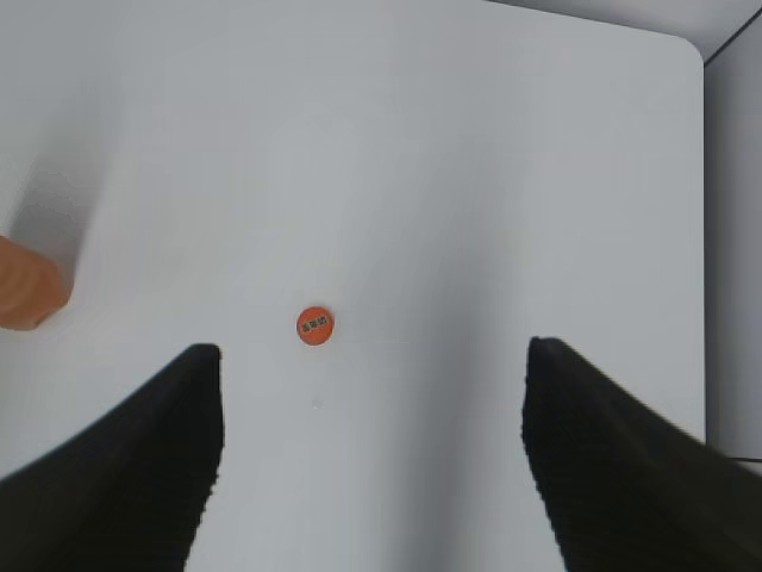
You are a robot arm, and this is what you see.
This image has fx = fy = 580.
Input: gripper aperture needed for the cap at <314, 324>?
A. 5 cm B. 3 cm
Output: B.
